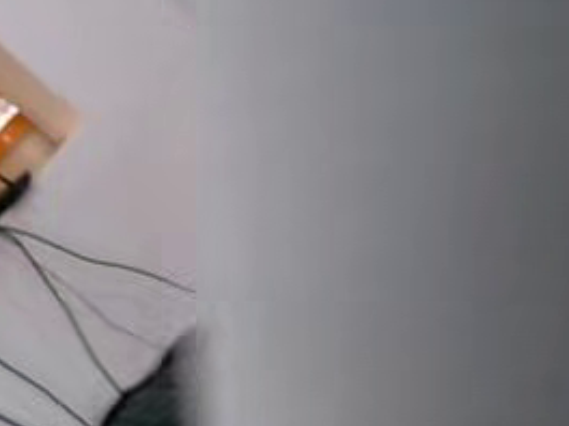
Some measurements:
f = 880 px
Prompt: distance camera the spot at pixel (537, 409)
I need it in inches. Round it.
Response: About 2 in from the camera.

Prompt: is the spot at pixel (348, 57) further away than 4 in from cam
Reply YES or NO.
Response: NO

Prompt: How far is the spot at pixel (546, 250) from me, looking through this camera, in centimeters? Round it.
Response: Close to 5 cm.

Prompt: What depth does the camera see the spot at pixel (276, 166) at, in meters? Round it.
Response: The depth is 0.05 m.

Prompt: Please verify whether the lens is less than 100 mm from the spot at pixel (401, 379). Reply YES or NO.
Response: YES

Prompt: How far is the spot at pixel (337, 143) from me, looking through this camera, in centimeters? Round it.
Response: Roughly 5 cm from the viewpoint.

